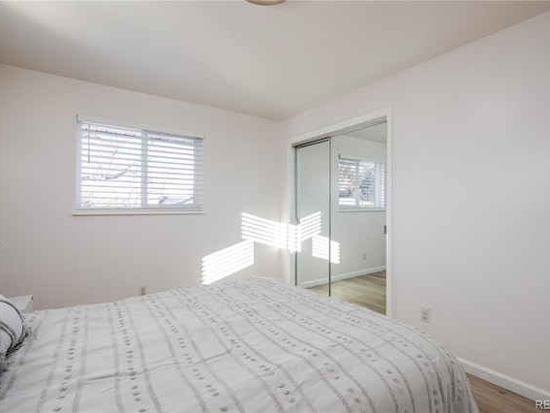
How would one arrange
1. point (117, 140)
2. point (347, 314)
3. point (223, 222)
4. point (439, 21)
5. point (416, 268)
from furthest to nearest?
point (223, 222)
point (117, 140)
point (416, 268)
point (439, 21)
point (347, 314)

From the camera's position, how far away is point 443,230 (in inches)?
92.5

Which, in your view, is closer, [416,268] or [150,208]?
[416,268]

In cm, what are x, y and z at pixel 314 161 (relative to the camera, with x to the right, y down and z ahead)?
(52, -59, 385)

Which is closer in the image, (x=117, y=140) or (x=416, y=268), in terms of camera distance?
(x=416, y=268)

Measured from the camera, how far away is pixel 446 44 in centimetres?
219

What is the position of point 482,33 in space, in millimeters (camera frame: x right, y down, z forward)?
(1501, -1247, 2052)

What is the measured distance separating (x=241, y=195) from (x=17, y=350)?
9.48 feet

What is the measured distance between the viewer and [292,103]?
3.54 meters

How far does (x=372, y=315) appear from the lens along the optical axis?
1533mm

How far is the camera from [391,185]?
9.04 ft

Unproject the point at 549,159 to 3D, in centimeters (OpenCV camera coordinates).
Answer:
(176, -30, 180)

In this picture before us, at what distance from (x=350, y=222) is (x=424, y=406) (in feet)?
8.50

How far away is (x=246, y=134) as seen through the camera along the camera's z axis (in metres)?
4.02

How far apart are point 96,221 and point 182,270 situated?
1.03 metres

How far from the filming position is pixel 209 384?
0.95 metres

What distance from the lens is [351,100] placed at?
10.4ft

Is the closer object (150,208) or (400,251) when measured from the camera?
(400,251)

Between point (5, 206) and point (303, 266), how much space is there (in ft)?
10.3

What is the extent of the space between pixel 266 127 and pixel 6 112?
2.72 meters

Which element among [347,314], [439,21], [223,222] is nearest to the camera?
[347,314]

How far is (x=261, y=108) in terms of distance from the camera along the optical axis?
147 inches

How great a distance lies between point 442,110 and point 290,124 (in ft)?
7.01
